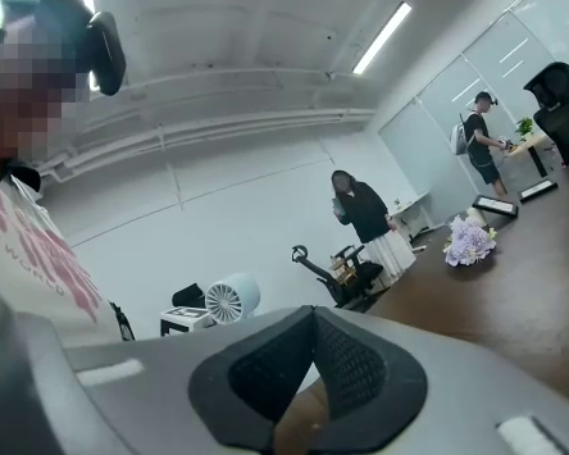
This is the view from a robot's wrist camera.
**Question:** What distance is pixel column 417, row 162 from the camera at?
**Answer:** 3.11 m

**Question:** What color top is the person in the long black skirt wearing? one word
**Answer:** White is the skirt's color, not black; the top is black.

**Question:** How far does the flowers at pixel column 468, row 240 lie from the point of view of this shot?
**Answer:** 0.37 m

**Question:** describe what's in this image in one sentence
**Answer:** A tilted wrist or gripper camera view of a white-walled room with a dark tabletop holding a bunch of purple flowers, a person close by on the left, and two more people standing further back.

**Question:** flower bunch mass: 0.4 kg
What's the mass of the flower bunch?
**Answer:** The flower bunch has a mass of 0.4 kg.

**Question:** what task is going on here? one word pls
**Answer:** Unclear

